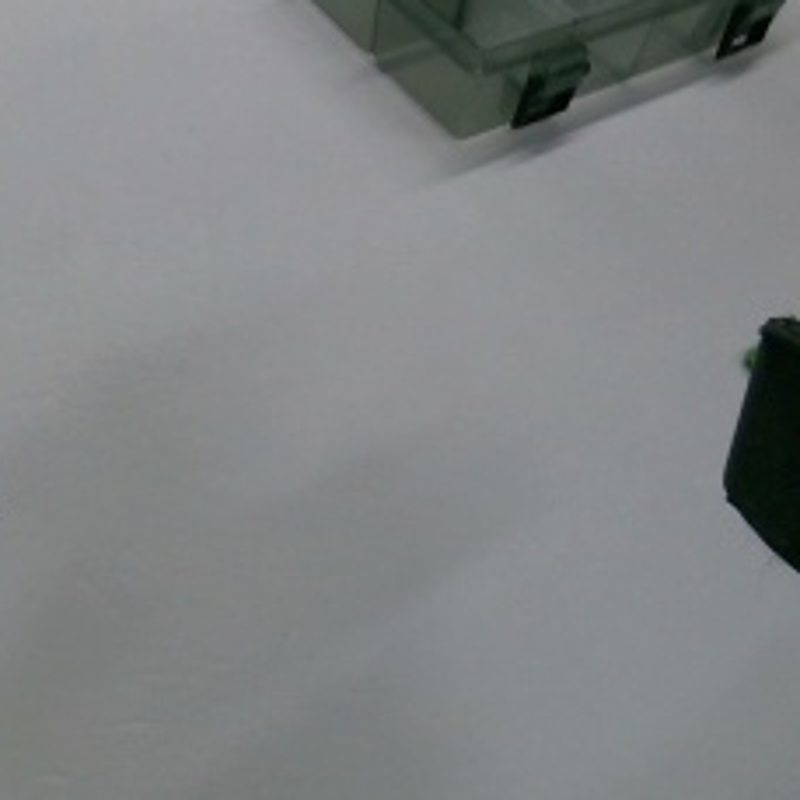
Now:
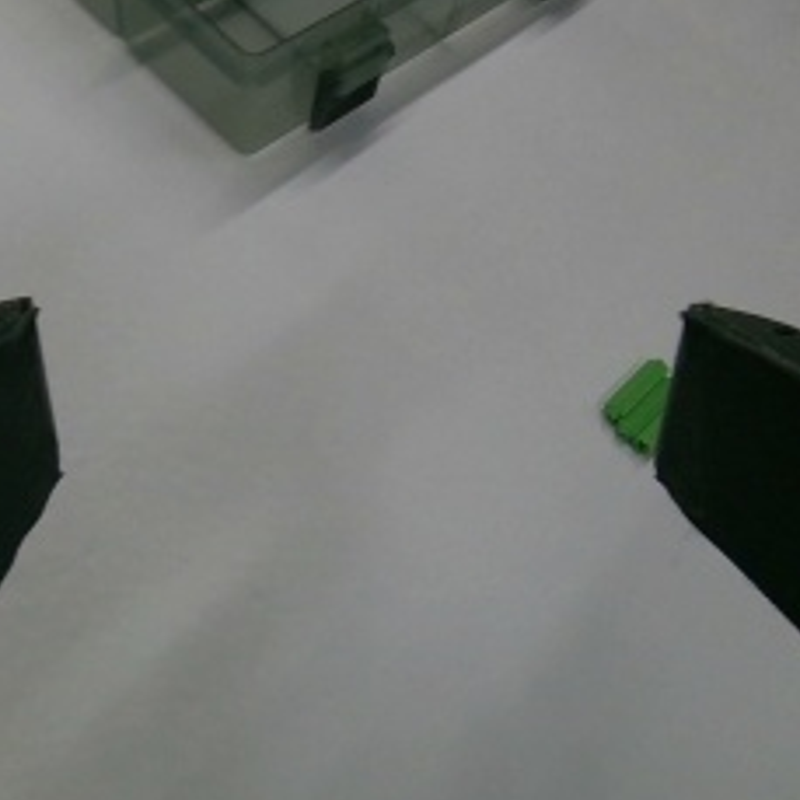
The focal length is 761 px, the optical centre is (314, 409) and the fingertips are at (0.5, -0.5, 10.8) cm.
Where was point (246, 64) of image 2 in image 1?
[478, 57]
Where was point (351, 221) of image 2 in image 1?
[536, 197]
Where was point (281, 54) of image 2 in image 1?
[504, 53]
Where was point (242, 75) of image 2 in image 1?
[473, 65]
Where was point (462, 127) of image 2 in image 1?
[637, 144]
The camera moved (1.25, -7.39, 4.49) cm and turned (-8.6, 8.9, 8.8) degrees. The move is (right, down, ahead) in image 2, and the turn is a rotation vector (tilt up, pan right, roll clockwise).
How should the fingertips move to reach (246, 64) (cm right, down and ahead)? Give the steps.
In image 1: (478, 57)
Lens distortion: small
Corrected for the turn = (478, 57) rotated by (8.6, -8.9, -8.8) degrees = (298, -100)
Disparity in y = -100 - 64 = -164 px
Pixels from centre = -100 - 409 = -509 px
Depth = (focal length * move down - pixels from centre * move ahead) / disparity = (761 * (-7.39) - (-509) * 4.49) / (-164) = (-5623.79 - (-2285.41)) / (-164) = -3338.38 / (-164) = 20.4 cm
Right of the camera = (x - centre x) * depth / focal length = (246 - 314) * 20.4 / 761 = -1.8 cm
Down from the camera = (y - centre y) * depth / focal length = (64 - 409) * 20.4 / 761 = -9.2 cm
From the fingertips = (right, down, depth) - fingertips = (-1.8, -9.2, 20.4) - (0.5, -0.5, 10.8) = (-2.3, -8.7, 9.6) cm
Between the fingers? no
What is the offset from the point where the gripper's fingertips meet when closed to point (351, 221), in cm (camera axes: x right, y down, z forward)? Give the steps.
In image 1: (536, 197)
Lens distortion: small
Corrected for the turn = (536, 197) rotated by (8.6, -8.9, -8.8) degrees = (377, 52)
Disparity in y = 52 - 221 = -169 px
Pixels from centre = 52 - 409 = -357 px
Depth = (focal length * move down - pixels from centre * move ahead) / disparity = (761 * (-7.39) - (-357) * 4.49) / (-169) = (-5623.79 - (-1602.93)) / (-169) = -4020.86 / (-169) = 23.8 cm
Right of the camera = (x - centre x) * depth / focal length = (351 - 314) * 23.8 / 761 = 1.2 cm
Down from the camera = (y - centre y) * depth / focal length = (221 - 409) * 23.8 / 761 = -5.9 cm
From the fingertips = (right, down, depth) - fingertips = (1.2, -5.9, 23.8) - (0.5, -0.5, 10.8) = (0.7, -5.4, 13.0) cm
Between the fingers? no
